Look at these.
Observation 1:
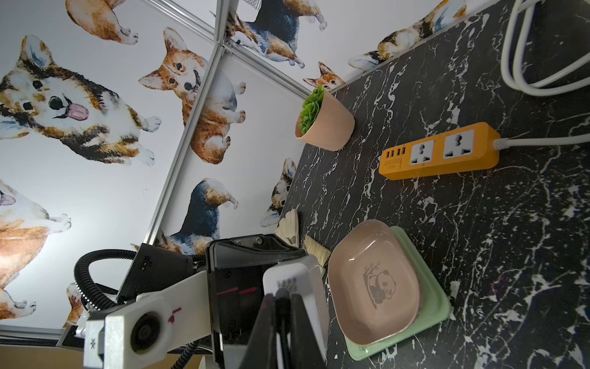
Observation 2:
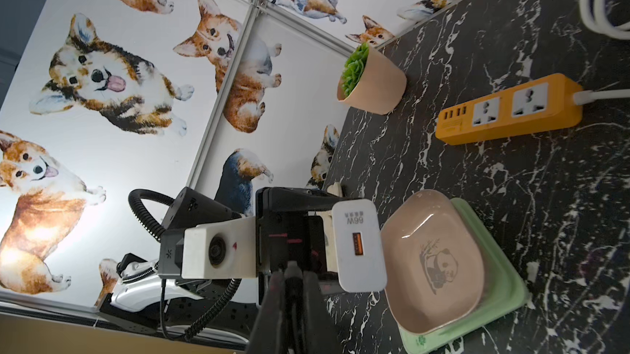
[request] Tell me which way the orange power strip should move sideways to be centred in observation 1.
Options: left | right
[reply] left
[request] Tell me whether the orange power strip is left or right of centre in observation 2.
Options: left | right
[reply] right
